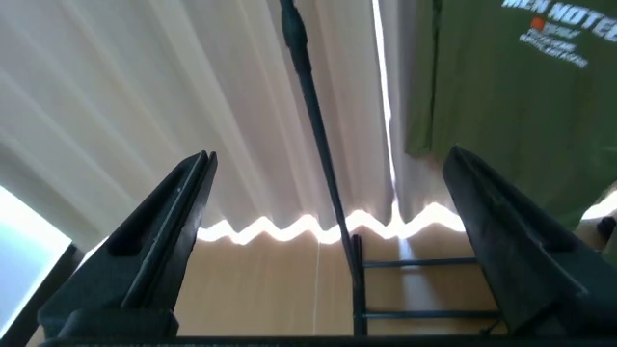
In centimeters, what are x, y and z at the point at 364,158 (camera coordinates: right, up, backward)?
(17.0, 4.4, -89.3)

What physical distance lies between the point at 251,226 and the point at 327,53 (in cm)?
73.7

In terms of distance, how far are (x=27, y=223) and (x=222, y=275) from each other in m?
0.81

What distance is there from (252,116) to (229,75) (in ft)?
0.40

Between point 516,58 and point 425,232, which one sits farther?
point 425,232

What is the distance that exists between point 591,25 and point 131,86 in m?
0.87

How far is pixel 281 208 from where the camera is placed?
1094mm

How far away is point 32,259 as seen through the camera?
1211mm

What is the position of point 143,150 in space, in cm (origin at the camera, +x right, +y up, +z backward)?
(-49.1, 7.0, -94.0)

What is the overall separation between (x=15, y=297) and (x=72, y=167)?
1.907 feet

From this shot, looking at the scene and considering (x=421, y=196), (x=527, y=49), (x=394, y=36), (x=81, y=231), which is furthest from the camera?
(x=81, y=231)

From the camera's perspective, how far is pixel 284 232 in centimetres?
118.1

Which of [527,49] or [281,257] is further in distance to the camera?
[281,257]

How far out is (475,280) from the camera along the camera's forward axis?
908mm

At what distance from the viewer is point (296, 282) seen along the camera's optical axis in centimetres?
104.1

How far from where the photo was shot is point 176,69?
0.73 metres

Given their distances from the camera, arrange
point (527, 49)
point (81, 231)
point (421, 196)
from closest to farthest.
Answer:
point (527, 49) < point (421, 196) < point (81, 231)

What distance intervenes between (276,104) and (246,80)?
89 mm

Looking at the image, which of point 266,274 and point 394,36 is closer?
point 394,36

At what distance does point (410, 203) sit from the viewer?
3.151 ft

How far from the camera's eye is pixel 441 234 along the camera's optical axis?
1.03 meters

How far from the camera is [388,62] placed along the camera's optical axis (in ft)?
2.25

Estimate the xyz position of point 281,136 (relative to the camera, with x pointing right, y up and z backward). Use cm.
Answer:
(-6.5, 10.0, -83.4)
